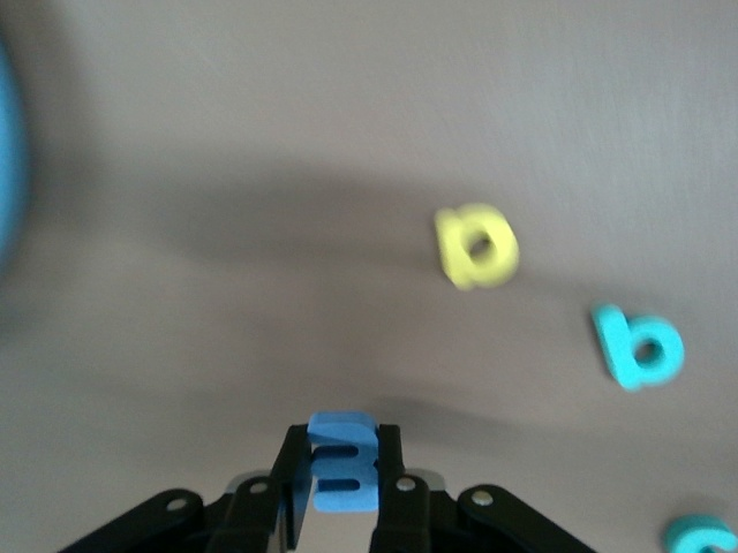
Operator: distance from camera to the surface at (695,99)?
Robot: 14.2 cm
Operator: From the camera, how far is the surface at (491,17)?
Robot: 14.2 cm
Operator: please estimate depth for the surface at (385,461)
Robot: 13.4 cm
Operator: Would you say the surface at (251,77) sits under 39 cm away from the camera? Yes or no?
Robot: Yes
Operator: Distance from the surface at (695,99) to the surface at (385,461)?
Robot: 15.0 cm
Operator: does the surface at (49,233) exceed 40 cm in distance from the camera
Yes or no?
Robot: No
